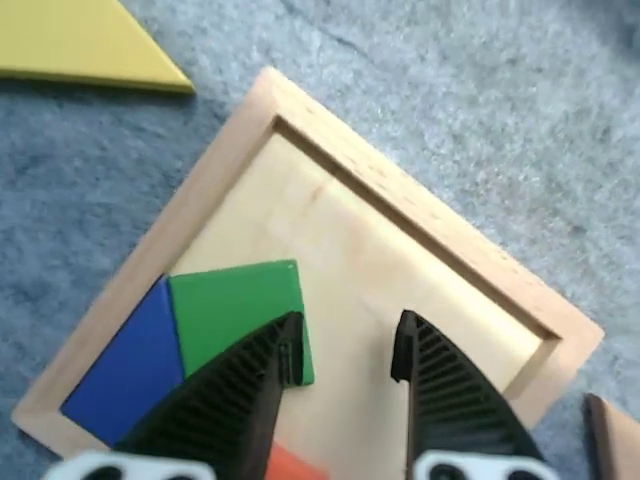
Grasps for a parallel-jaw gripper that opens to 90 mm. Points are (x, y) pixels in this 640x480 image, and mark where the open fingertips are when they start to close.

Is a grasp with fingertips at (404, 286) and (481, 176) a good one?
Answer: Yes

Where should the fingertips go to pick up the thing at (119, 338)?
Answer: [[117, 223], [307, 337]]

